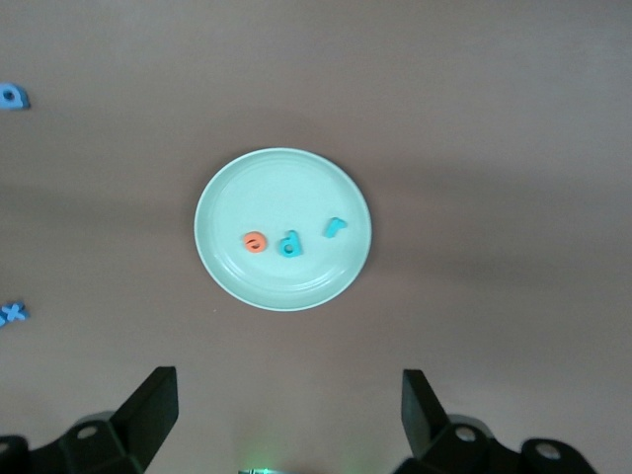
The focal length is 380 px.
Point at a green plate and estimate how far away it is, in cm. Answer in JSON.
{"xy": [273, 193], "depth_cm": 43.4}
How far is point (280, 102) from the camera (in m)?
0.401
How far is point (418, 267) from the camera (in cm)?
47.4
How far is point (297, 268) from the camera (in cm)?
47.1
